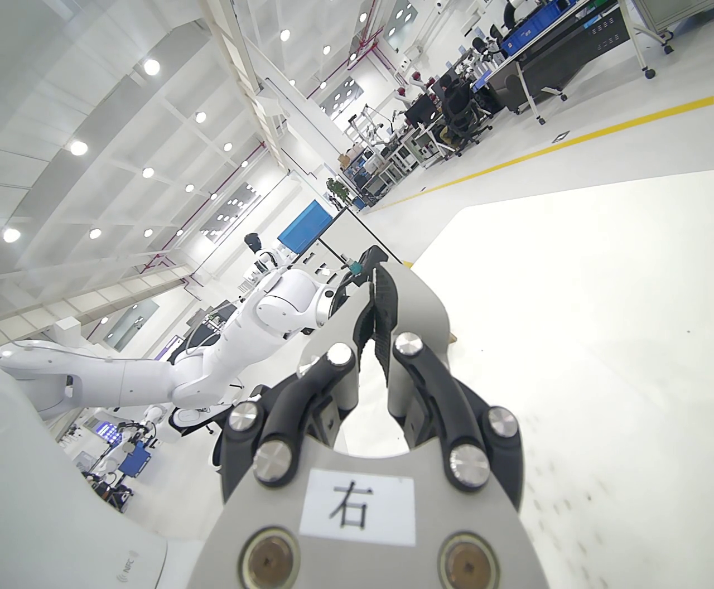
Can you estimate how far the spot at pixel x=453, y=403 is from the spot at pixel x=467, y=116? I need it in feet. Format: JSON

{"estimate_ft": 16.1}

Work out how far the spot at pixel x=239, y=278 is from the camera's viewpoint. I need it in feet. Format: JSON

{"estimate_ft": 18.9}

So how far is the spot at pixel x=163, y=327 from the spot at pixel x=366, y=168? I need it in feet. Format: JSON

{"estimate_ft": 17.4}

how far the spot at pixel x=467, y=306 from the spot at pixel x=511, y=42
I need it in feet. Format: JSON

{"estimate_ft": 10.3}

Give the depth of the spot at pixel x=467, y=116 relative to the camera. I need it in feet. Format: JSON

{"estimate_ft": 13.1}

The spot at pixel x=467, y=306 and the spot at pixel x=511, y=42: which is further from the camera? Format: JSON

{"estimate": "spot at pixel x=511, y=42"}

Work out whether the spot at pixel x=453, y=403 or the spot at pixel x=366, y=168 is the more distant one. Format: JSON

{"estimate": "spot at pixel x=366, y=168"}

